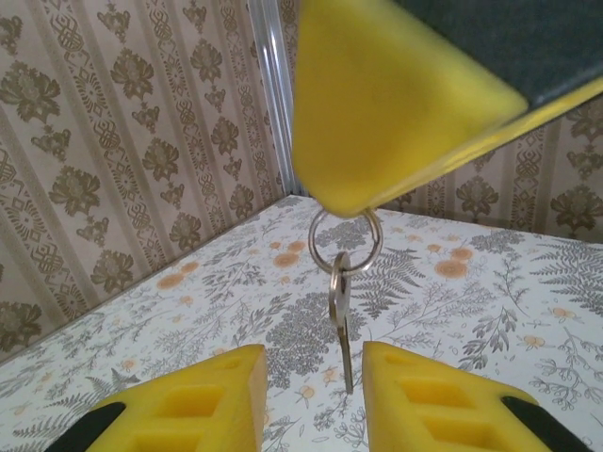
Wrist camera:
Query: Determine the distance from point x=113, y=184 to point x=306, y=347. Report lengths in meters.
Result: 0.388
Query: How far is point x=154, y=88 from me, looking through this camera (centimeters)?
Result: 58.4
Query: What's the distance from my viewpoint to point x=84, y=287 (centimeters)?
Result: 54.9
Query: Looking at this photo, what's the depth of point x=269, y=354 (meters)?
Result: 0.399
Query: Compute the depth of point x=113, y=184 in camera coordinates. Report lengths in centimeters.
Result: 55.9
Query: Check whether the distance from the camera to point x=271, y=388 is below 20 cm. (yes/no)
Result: No
